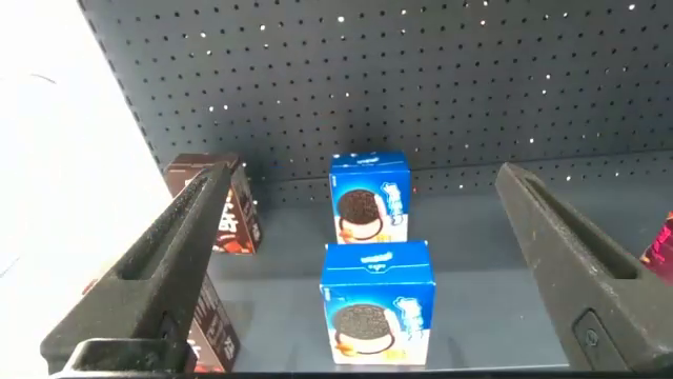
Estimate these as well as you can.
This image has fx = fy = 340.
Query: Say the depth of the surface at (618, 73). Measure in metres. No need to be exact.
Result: roughly 0.43 m
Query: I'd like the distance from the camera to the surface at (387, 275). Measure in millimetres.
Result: roughly 305 mm
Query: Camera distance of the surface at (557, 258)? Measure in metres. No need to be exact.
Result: roughly 0.09 m
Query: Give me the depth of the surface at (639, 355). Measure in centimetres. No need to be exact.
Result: roughly 6 cm
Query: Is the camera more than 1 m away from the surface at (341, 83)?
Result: no
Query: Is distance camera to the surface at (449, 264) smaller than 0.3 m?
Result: no
